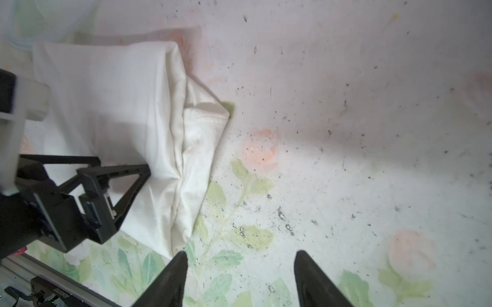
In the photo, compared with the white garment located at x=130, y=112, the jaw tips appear lower.
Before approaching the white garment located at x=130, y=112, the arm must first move 5.2 inches left and 1.7 inches up.
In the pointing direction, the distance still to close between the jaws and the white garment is 5.9 inches.
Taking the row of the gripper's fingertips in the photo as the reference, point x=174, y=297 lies below it.
